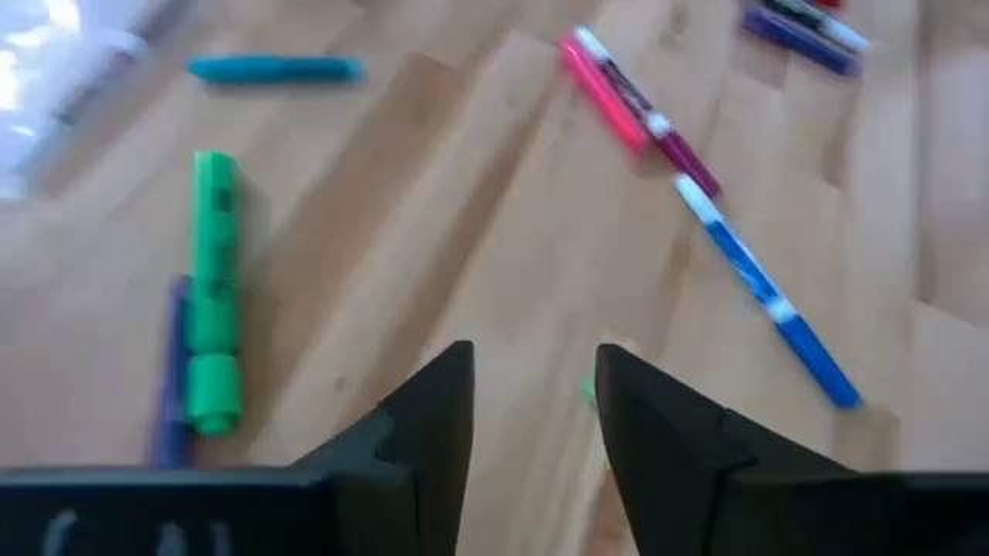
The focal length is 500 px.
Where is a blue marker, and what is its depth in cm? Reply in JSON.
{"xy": [791, 325], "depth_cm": 23.6}
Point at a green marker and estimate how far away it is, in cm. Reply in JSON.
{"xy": [214, 406], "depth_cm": 18.1}
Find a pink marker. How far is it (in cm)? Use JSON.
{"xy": [615, 113], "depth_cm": 28.4}
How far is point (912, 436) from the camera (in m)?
0.23
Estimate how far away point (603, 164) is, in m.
0.27
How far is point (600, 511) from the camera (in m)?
0.20
